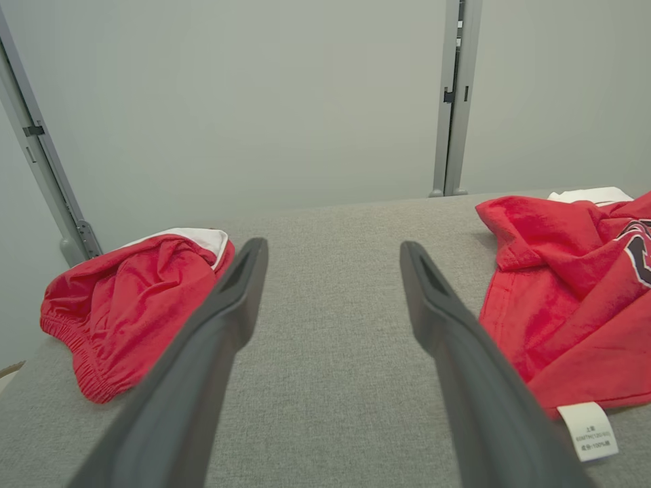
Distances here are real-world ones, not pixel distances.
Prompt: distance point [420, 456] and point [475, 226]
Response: 297 millimetres

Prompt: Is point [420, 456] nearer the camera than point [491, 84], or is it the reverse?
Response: point [420, 456]

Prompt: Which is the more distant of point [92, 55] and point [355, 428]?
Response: point [92, 55]

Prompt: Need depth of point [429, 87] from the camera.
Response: 782 millimetres

